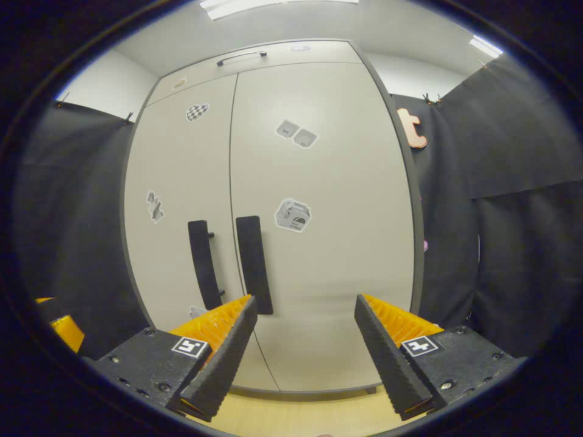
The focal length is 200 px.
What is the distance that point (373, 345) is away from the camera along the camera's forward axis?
0.087 meters

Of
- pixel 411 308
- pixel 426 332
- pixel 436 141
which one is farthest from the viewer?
pixel 436 141

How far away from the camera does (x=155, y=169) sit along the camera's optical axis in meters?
0.286

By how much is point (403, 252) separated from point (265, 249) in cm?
19.7

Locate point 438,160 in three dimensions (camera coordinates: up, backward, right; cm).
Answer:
(35.1, -75.4, 75.6)

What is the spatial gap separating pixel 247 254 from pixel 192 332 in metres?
0.151

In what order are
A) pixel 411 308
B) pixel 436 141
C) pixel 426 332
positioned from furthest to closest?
pixel 436 141 > pixel 411 308 > pixel 426 332

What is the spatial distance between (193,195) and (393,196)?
30.0 centimetres

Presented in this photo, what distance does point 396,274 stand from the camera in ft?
0.787

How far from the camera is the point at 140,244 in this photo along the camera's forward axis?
0.272m

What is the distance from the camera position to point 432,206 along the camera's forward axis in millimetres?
755

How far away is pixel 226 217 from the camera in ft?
0.897

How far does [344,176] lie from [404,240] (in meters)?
0.132

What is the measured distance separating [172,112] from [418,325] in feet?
1.681

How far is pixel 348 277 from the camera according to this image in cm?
25.0

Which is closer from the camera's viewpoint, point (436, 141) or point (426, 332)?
point (426, 332)

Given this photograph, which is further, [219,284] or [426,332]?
[219,284]

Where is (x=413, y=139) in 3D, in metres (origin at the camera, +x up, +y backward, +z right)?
(0.460, -0.768, 0.607)

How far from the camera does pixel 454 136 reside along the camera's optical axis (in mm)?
723

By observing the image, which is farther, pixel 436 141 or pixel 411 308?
pixel 436 141

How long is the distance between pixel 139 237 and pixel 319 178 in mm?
331

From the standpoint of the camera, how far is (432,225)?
75.2 cm

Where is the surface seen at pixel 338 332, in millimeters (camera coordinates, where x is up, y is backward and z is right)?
(-202, -249, 71)
